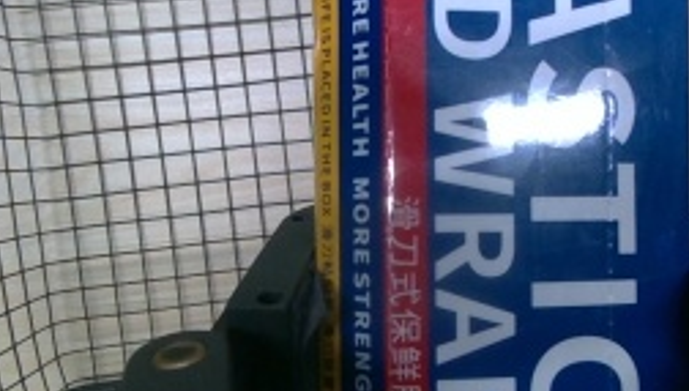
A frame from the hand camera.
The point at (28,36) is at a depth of 0.260 meters.
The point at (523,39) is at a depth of 0.072 meters.
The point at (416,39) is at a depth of 0.074 meters.
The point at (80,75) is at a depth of 0.261 meters.
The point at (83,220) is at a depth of 0.265 meters.
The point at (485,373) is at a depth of 0.069 meters.
